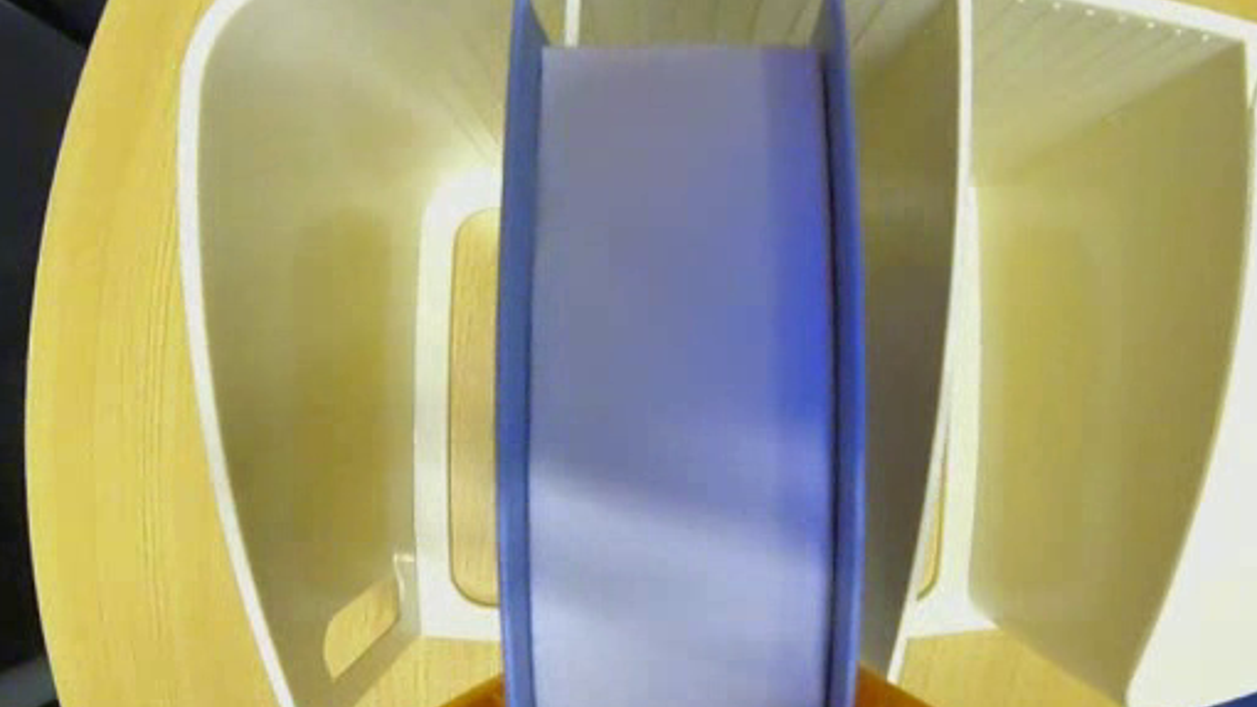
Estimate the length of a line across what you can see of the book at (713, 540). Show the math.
True span ≈ 4.5 cm
Endpoints: (499, 540), (861, 540)
Span in pixels = 861 − 499 = 362 px
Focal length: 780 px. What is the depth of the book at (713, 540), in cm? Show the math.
Depth = focal length × true span / span in pixels = 780 × 4.5 / 362 = 9.7 cm
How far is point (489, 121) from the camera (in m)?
0.233
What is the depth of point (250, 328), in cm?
16.0
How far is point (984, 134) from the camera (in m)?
0.228
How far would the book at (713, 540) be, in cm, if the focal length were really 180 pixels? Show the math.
Depth = focal length × true span / span in pixels = 180 × 4.5 / 362 = 2.2 cm
